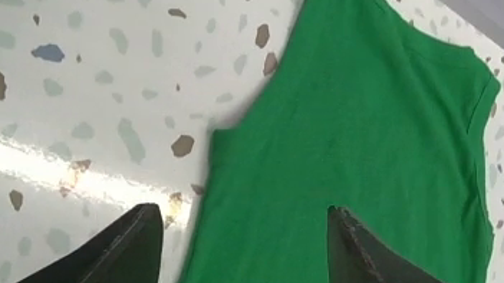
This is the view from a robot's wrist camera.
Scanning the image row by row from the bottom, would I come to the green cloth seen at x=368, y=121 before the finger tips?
no
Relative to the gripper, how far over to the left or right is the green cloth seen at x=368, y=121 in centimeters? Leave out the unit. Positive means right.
+9.5
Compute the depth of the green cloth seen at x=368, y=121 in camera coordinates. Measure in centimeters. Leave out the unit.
50.1
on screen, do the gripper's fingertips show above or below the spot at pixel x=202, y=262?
above
